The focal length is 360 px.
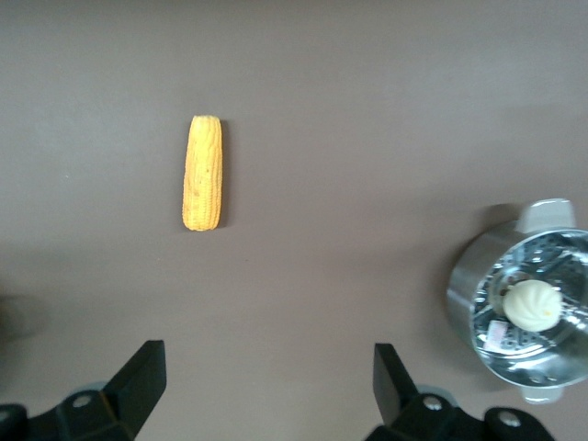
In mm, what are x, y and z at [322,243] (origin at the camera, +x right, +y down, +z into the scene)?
(40, 33, 536)

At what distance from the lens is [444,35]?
1.591 ft

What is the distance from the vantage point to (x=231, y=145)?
50.2 cm

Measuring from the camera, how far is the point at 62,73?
1.556 feet

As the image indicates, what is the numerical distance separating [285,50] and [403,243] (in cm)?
32.6

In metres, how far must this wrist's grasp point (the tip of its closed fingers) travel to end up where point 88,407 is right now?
0.079

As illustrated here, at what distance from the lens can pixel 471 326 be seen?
49.5 cm

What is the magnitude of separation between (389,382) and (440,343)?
0.519m

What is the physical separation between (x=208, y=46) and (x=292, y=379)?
51.8 cm

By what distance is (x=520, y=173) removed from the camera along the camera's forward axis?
52.7 centimetres

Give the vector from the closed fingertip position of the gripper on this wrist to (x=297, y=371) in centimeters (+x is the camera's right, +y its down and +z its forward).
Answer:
(1.2, 18.4, 41.3)

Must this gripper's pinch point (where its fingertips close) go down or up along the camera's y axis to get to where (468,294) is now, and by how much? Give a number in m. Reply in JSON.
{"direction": "down", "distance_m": 0.043}

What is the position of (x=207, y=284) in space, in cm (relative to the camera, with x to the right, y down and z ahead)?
(-13.6, 9.5, 54.1)

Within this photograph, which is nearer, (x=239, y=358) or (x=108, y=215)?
(x=108, y=215)

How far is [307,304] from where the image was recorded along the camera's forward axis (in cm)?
55.5

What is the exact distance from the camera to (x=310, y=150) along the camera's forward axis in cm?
50.8

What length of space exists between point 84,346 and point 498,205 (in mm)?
677

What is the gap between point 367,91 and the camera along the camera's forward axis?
496 mm

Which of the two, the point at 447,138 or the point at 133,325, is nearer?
the point at 447,138

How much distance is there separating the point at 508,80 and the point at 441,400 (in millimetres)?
536

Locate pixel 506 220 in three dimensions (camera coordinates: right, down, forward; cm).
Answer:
(32.2, -0.2, 54.1)

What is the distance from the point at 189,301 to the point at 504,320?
502 mm

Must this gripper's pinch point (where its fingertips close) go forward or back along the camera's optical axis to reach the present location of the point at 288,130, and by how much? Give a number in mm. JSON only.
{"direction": "forward", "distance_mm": 338}

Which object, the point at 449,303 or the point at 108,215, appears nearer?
the point at 108,215

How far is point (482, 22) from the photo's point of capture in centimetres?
48.4
